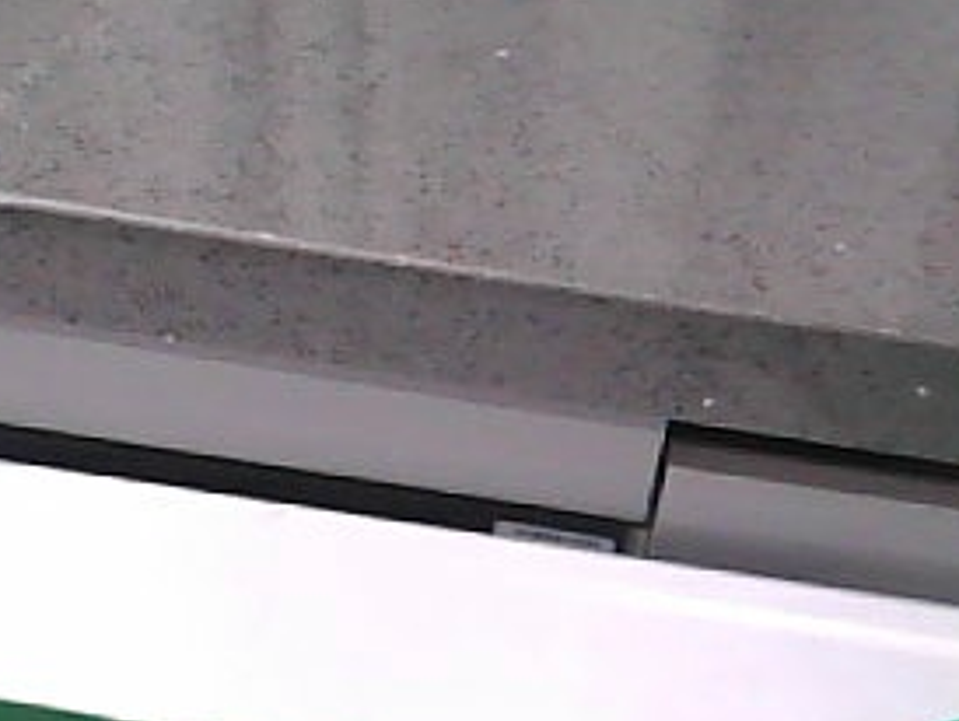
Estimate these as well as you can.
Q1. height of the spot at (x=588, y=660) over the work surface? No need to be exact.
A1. 0 cm.

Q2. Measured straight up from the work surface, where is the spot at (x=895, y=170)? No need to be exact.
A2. 9 cm.

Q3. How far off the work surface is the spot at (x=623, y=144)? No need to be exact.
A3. 9 cm.

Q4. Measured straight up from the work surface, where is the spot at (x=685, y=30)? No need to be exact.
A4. 9 cm.

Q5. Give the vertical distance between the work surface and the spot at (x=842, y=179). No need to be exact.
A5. 9 cm.

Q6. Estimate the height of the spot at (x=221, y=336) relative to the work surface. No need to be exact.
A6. 6 cm.

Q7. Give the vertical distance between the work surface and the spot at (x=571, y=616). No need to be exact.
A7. 0 cm.

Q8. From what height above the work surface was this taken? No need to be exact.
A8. 33 cm.

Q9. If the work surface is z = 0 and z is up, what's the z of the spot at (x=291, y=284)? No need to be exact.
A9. 8 cm.

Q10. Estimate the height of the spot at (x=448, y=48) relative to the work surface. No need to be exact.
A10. 9 cm.

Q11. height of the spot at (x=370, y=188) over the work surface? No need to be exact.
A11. 9 cm.

